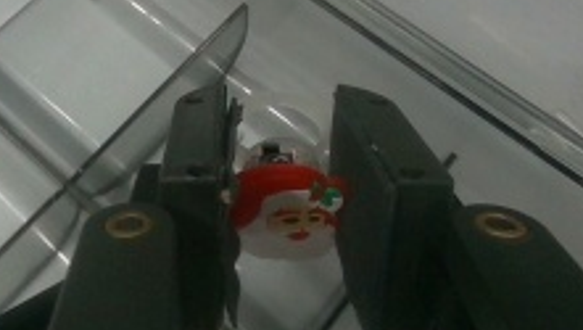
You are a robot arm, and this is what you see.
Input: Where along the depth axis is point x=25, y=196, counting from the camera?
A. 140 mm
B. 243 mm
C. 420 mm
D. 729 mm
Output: A. 140 mm
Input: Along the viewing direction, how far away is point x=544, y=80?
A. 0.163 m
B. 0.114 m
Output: A. 0.163 m
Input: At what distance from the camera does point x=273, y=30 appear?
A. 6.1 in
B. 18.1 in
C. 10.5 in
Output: A. 6.1 in
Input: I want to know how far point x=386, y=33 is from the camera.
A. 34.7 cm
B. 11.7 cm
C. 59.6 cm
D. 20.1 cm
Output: B. 11.7 cm
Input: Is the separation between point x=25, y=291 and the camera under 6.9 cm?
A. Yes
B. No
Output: B. No
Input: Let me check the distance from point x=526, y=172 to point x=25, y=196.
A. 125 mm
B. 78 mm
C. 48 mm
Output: A. 125 mm
